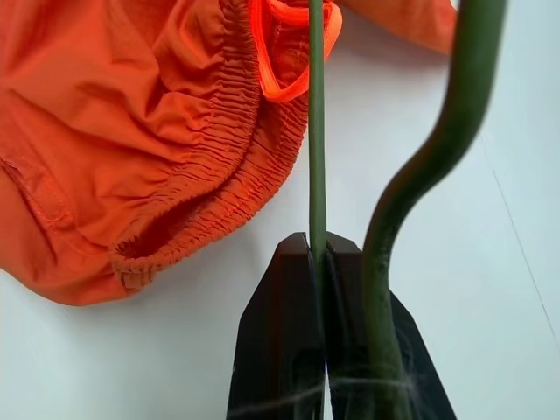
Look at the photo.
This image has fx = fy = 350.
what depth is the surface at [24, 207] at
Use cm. 13.1cm
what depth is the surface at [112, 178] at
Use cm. 13.1cm
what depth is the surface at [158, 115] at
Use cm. 13.0cm
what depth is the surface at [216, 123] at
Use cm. 13.0cm
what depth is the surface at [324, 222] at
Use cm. 8.4cm
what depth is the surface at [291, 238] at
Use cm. 8.4cm
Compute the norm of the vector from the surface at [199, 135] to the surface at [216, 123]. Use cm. 0.8cm
